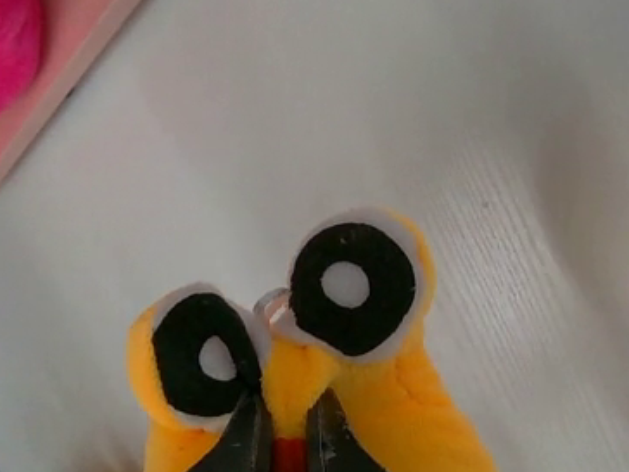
<question>The spot at column 95, row 417 vs the spot at column 95, row 104, which is nearer the lens?
[a] the spot at column 95, row 104
[b] the spot at column 95, row 417</question>
<answer>[a] the spot at column 95, row 104</answer>
<question>What's the 3D distance the spot at column 0, row 398 to the spot at column 515, row 75?
[a] 51 cm
[b] 24 cm
[c] 108 cm</question>
<answer>[a] 51 cm</answer>
<question>What's the camera depth reading for the spot at column 515, row 75?
[a] 12 cm
[b] 41 cm
[c] 23 cm
[d] 7 cm</question>
<answer>[c] 23 cm</answer>
<question>depth of the spot at column 0, row 398
[a] 224 cm
[b] 56 cm
[c] 112 cm</question>
<answer>[b] 56 cm</answer>
<question>Which is closer to the camera if you compare the spot at column 365, row 76 and the spot at column 166, row 457?
[a] the spot at column 166, row 457
[b] the spot at column 365, row 76</question>
<answer>[a] the spot at column 166, row 457</answer>
<question>Give the 3D distance separating the spot at column 95, row 417 and the spot at column 365, row 76.
[a] 17 cm
[b] 33 cm</question>
<answer>[b] 33 cm</answer>
<question>Work out how far the spot at column 393, row 114 is from the camera's viewpoint.
[a] 48 cm
[b] 26 cm</question>
<answer>[b] 26 cm</answer>
